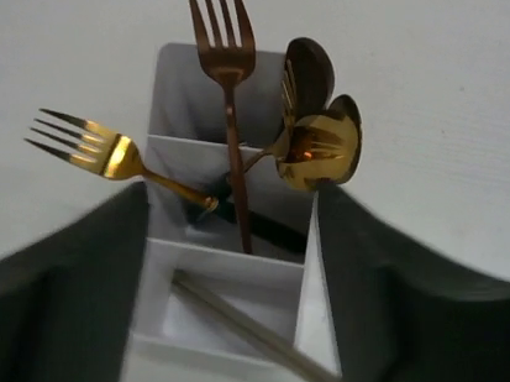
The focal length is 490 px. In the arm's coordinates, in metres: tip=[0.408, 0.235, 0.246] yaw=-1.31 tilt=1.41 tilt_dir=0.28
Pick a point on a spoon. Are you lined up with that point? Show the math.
Spoon: pixel (325, 142)
Going straight down, the gripper lands at: (273, 309)
Offset right in the picture: about 0.033 m
Offset up in the picture: about 0.045 m
Picture right, in the arm's axes = (cos(yaw), sin(yaw)) = (cos(-1.31), sin(-1.31)) = (0.258, -0.966)
Picture up, in the arm's axes = (-sin(yaw), cos(yaw)) = (0.966, 0.258)
Move = offset right * picture right + offset up * picture up = 0.033 * (0.258, -0.966) + 0.045 * (0.966, 0.258) = (0.052, -0.020) m
Target = tip + move = (0.408, 0.235) + (0.052, -0.020) = (0.460, 0.215) m
Distance to move = sqrt(0.052^2 + (-0.020)^2) = 0.056 m
Lined up (within 0.02 m)? 0.056 >= 0.02, so no
